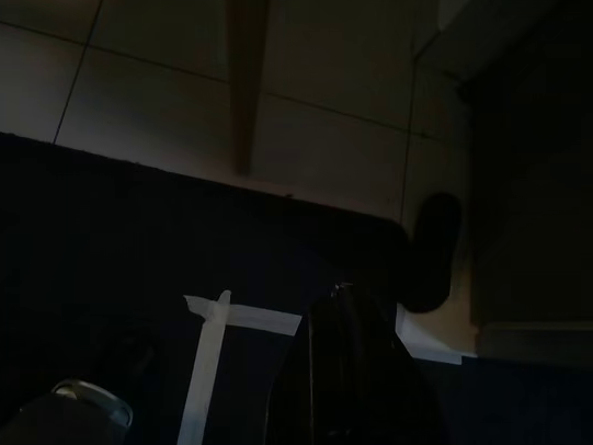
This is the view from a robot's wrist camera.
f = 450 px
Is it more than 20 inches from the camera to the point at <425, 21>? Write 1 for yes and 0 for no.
1
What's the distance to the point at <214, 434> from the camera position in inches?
25.6
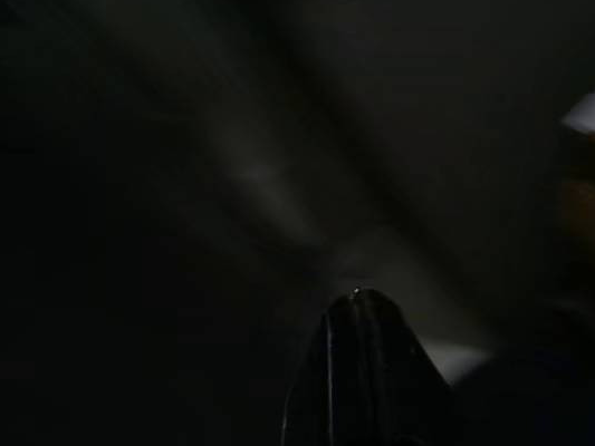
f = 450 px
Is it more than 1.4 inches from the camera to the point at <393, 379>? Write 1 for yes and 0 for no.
1
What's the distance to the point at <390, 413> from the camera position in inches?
2.7
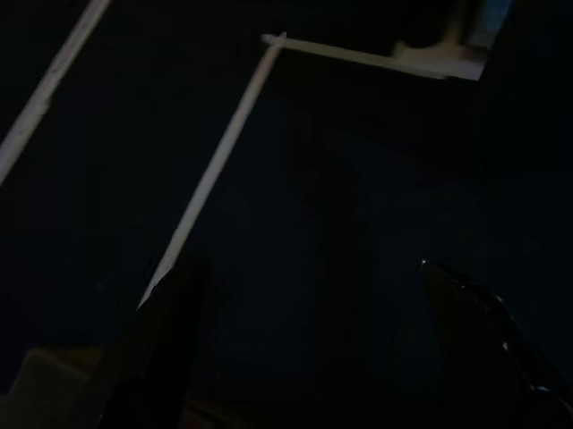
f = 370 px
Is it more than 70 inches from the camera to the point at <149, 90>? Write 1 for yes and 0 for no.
0
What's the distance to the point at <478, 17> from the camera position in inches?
32.2
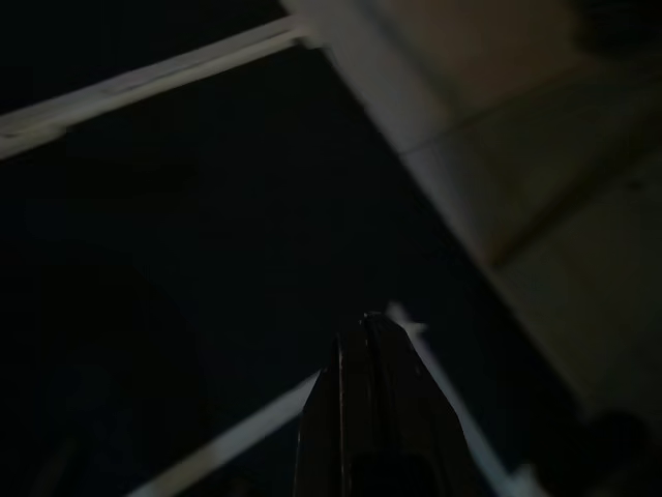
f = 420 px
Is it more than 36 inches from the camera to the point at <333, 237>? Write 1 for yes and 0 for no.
0
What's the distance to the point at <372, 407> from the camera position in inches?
3.0
